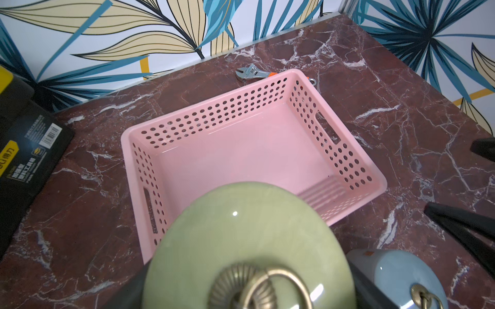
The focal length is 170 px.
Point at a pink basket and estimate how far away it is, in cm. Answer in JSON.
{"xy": [267, 133], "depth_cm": 37.6}
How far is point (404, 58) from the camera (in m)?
0.53
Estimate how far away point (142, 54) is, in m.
0.41
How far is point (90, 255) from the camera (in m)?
0.28
